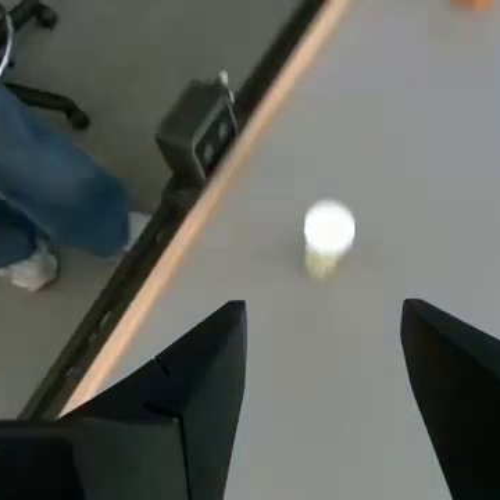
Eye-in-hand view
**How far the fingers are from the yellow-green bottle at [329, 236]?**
12.8 cm

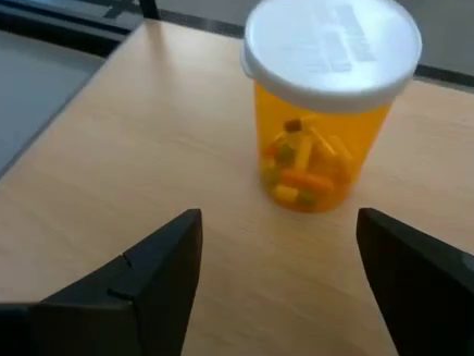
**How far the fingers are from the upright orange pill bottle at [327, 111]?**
4.2 cm

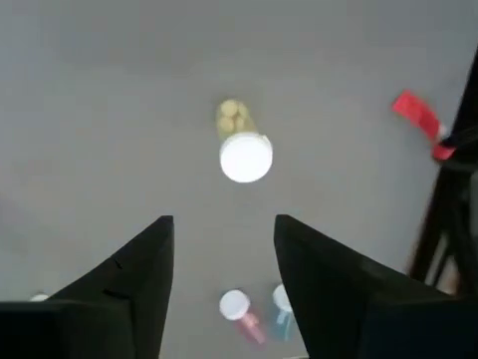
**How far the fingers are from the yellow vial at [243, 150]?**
5.9 cm

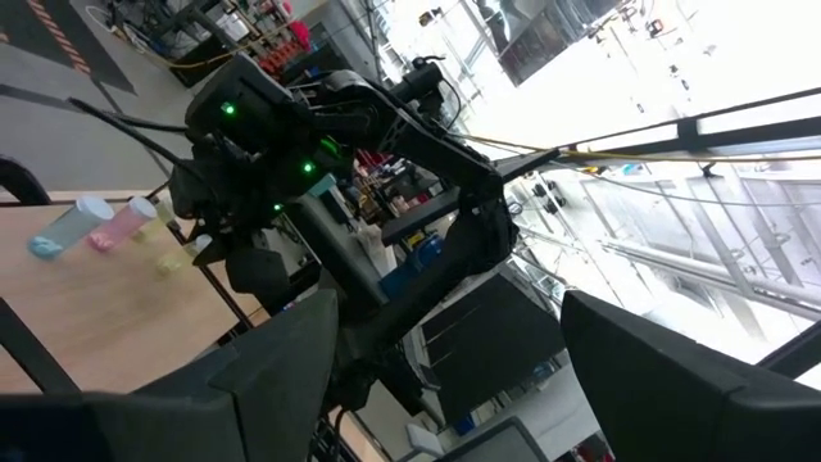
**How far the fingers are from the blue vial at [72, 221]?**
37.1 cm

